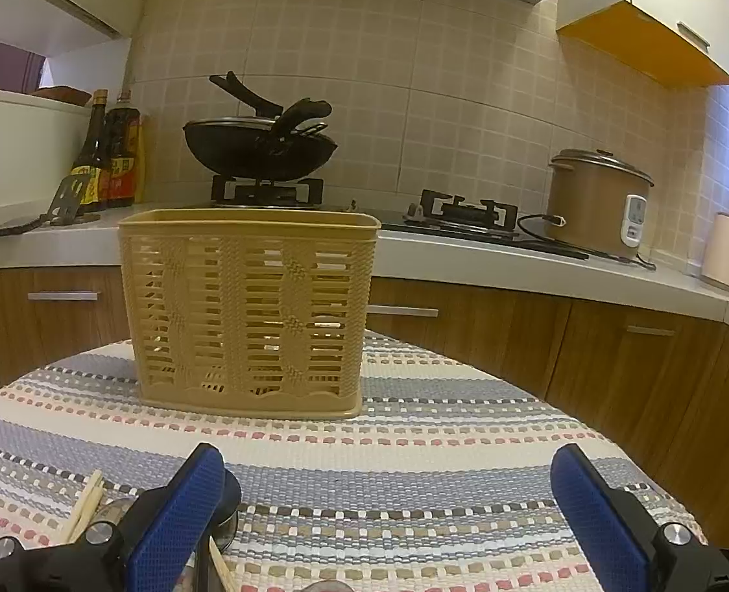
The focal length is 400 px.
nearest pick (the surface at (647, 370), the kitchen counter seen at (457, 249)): the kitchen counter seen at (457, 249)
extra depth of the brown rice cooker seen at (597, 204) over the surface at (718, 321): 18 cm
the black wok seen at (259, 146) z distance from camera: 62 cm
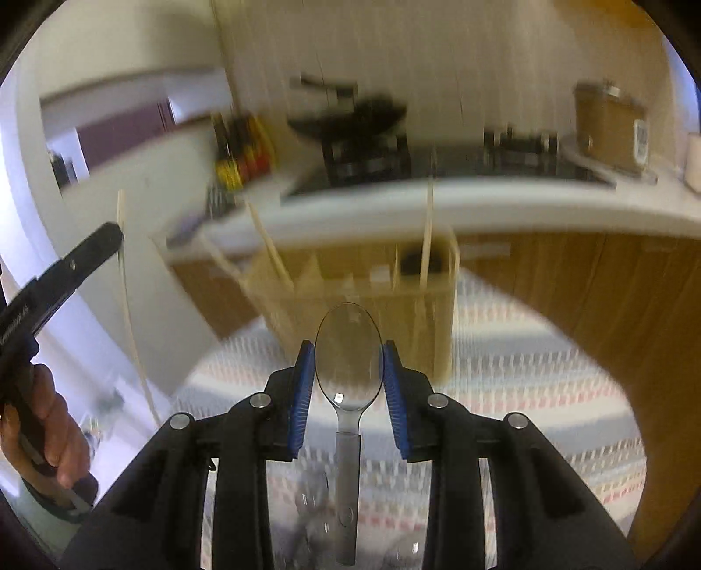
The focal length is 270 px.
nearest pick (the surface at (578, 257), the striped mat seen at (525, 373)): the striped mat seen at (525, 373)
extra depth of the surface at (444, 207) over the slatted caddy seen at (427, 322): 17 cm
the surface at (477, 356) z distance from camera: 27 cm
